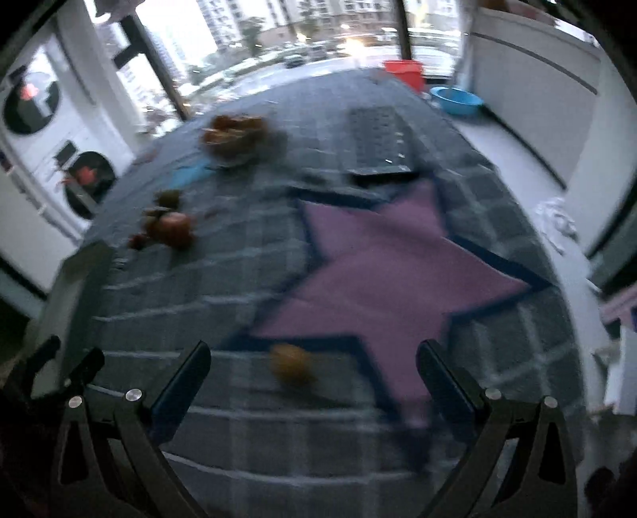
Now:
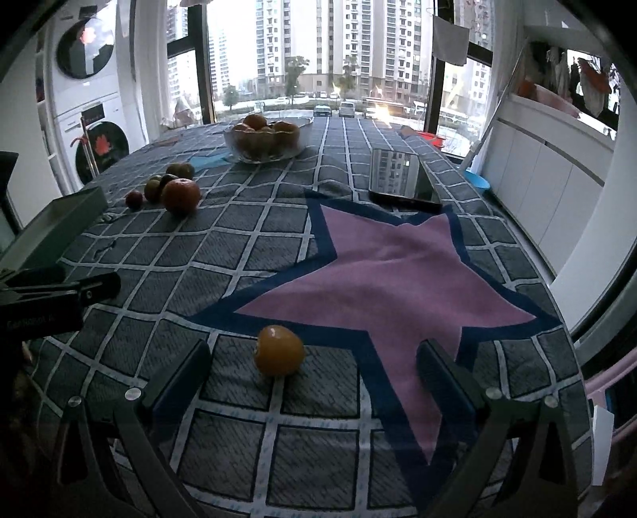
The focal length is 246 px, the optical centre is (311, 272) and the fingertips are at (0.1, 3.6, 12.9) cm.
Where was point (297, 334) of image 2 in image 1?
[304, 348]
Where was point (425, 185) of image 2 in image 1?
[404, 145]
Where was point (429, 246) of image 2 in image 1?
[413, 226]
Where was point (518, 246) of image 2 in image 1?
[506, 200]
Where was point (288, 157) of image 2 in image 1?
[263, 150]
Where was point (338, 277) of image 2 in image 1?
[331, 283]
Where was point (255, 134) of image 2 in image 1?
[225, 143]
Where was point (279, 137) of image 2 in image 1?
[248, 136]
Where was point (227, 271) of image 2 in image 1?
[236, 298]
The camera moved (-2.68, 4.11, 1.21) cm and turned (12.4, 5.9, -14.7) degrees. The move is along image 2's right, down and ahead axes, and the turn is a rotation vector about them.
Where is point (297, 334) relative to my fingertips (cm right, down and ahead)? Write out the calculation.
Match in image 1: (304, 348)
Lens distortion: small
With the camera's turn undone = (304, 348) rotated by (-12.4, -5.9, 14.7) degrees = (248, 404)
Disparity in y = 404 − 334 = 70 px
Pixels from centre = 404 − 272 = 132 px
Depth = (focal length × move down − pixels from centre × move ahead) ÷ disparity = (246 × 4.11 − 132 × 1.21) ÷ 70 = (1011.06 − 159.72) ÷ 70 = 851.34 ÷ 70 = 12.2 cm
Right of the camera = (x − centre x) × depth ÷ focal length = (297 − 311) × 12.2 ÷ 246 = -0.7 cm
Down from the camera = (y − centre y) × depth ÷ focal length = (334 − 272) × 12.2 ÷ 246 = 3.1 cm
From the fingertips = (right, down, depth) − fingertips = (-0.7, 3.1, 12.2) − (0.1, 3.6, 12.9) = (-0.8, -0.5, -0.7) cm
Between the fingers? yes
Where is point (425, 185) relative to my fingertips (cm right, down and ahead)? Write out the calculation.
Match in image 1: (404, 145)
Lens distortion: large, but it has little effect on this depth
With the camera's turn undone = (404, 145) rotated by (-12.4, -5.9, 14.7) degrees = (390, 230)
Disparity in y = 230 − 185 = 45 px
Pixels from centre = 230 − 272 = -42 px
Depth = (focal length × move down − pixels from centre × move ahead) ÷ disparity = (246 × 4.11 − (-42) × 1.21) ÷ 45 = (1011.06 − (-50.82)) ÷ 45 = 1061.88 ÷ 45 = 23.6 cm
Right of the camera ≈ 12.4 cm
Down from the camera ≈ -9.6 cm
From the fingertips = (right, down, depth) − fingertips = (12.4, -9.6, 23.6) − (0.1, 3.6, 12.9) = (12.3, -13.2, 10.7) cm
Between the fingers? no
